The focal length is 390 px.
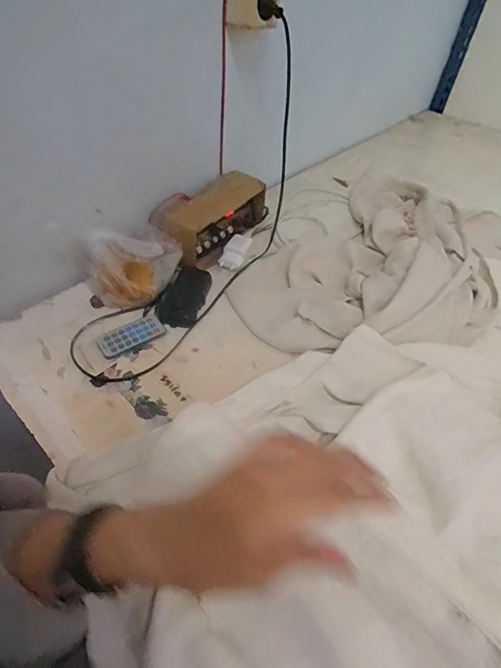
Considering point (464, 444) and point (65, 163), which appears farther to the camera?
point (65, 163)

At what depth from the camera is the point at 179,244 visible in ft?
1.846

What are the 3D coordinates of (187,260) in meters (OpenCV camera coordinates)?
(-0.094, -0.106, 0.577)

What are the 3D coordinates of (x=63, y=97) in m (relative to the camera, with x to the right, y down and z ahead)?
(-0.175, -0.218, 0.365)

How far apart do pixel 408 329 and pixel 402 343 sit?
0.067 ft

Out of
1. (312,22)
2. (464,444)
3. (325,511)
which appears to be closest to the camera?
(325,511)

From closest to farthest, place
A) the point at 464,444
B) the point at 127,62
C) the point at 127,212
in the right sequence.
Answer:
the point at 464,444 < the point at 127,62 < the point at 127,212

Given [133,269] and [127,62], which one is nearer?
[127,62]

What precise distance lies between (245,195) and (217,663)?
574 mm

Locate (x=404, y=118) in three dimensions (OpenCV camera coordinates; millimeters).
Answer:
(372, -524, 1015)

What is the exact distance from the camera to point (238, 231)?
0.631 meters

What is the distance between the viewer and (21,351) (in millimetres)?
474

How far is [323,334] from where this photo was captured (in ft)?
1.658

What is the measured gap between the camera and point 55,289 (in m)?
0.554

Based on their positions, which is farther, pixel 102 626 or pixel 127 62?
pixel 127 62

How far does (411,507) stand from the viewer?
33.9 centimetres

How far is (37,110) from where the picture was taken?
1.154 ft

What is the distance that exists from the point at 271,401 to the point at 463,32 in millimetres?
1010

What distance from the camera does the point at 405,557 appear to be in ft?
0.920

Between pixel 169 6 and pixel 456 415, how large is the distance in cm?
51.4

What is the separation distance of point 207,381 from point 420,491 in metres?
0.245

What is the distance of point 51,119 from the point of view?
0.376 meters

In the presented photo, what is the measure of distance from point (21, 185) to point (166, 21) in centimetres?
23.6
